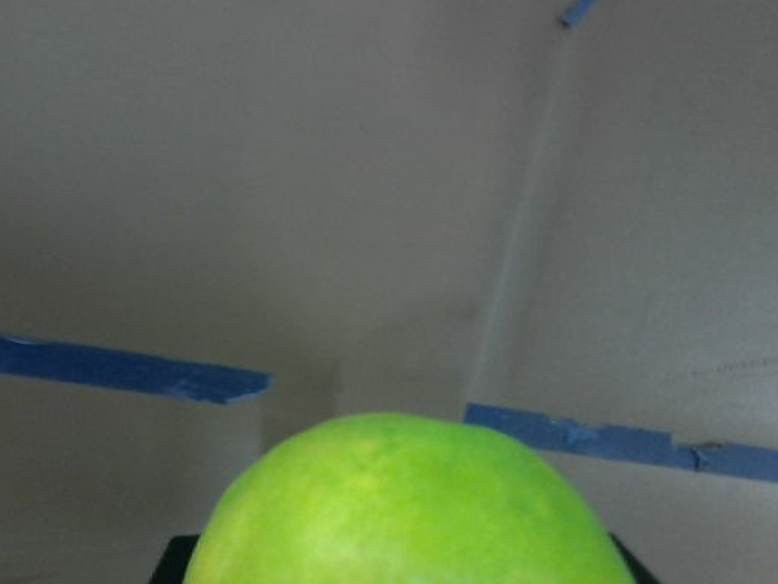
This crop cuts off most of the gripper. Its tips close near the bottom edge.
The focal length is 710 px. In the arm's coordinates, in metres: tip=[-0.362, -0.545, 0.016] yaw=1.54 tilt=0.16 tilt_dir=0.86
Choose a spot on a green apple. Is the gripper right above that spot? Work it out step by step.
Green apple: pixel (389, 540)
Where the gripper would land: (390, 556)
Error right in the picture: about -0.006 m
Error up in the picture: about 0.021 m
Picture right, in the arm's axes = (cos(yaw), sin(yaw)) = (cos(1.54), sin(1.54)) = (0.031, 1.000)
Picture up, in the arm's axes = (-sin(yaw), cos(yaw)) = (-1.000, 0.031)
Move = error right * picture right + error up * picture up = -0.006 * (0.031, 1.000) + 0.021 * (-1.000, 0.031) = (-0.021, -0.005) m
Goal = tip + move = (-0.362, -0.545) + (-0.021, -0.005) = (-0.383, -0.550) m
Distance to move = sqrt((-0.021)^2 + (-0.005)^2) = 0.022 m
Lined up (within 0.02 m)? 0.022 >= 0.02, so no
